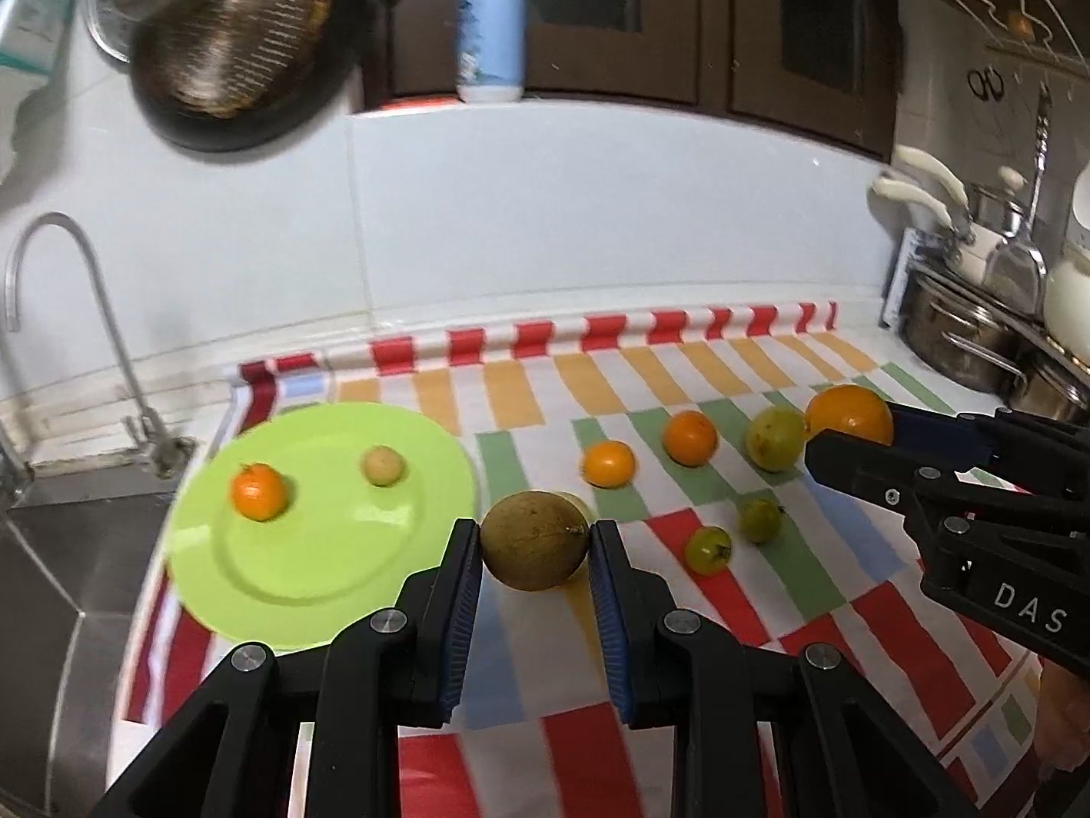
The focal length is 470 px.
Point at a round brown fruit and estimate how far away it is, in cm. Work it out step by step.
Location: (535, 541)
Opposite edges: (480, 541), (589, 541)
Size in pixels = 589 - 480 = 109 px
Physical size ≈ 2.6 cm
Distance from the camera = focal length × physical size / size in pixels = 470 × 2.6 / 109 = 11.2 cm
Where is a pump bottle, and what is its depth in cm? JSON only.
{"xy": [493, 22], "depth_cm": 30.3}
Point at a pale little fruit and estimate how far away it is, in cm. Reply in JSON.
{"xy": [383, 466], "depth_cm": 30.5}
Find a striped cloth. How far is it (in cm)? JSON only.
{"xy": [540, 776], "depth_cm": 16.6}
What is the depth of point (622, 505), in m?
0.310
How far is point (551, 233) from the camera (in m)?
0.429
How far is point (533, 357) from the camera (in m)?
0.472
